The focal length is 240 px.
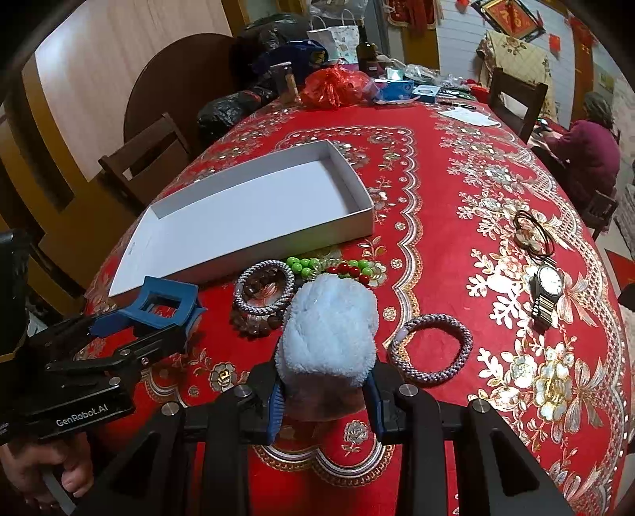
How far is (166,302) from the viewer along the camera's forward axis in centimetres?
17.9

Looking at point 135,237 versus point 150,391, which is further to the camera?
point 135,237

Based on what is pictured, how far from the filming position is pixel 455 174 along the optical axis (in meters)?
0.29

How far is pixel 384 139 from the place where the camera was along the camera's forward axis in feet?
1.29

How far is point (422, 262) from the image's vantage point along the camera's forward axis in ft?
0.70

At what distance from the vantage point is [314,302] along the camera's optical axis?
0.321 feet

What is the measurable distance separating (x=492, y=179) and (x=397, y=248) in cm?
22.1

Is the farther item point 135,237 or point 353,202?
point 135,237

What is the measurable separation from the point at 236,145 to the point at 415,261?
553mm

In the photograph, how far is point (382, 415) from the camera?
6.7 cm

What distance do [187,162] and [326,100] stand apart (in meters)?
0.66

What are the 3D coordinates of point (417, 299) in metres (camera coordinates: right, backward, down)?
(0.082, -0.192, 0.015)

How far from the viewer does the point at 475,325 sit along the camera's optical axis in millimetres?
166

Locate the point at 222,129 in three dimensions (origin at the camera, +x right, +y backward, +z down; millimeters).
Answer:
(-376, -774, -597)

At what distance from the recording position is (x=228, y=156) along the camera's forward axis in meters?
0.49

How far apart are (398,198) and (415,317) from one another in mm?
160

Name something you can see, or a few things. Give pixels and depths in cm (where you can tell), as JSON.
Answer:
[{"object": "person", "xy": [591, 147]}, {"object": "fluffy pale blue scrunchie", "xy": [330, 330], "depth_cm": 8.9}, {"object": "wristwatch", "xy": [548, 290]}, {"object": "bottle", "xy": [365, 48]}]

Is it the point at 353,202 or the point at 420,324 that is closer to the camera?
the point at 420,324
